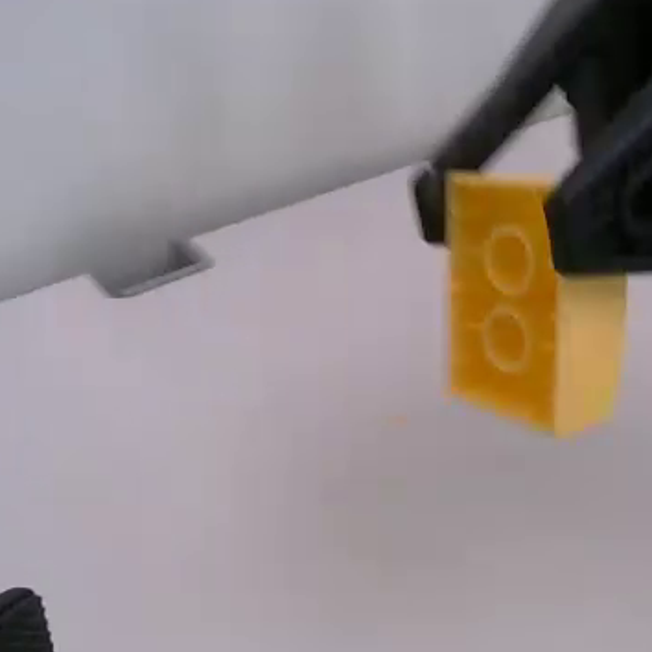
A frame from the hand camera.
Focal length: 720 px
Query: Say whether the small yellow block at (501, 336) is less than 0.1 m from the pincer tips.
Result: Yes
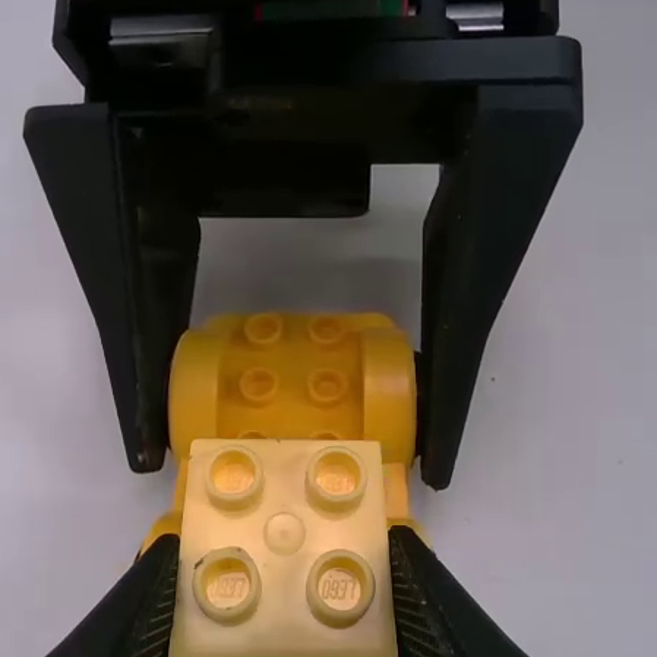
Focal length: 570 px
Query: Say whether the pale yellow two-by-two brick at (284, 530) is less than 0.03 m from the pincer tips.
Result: Yes
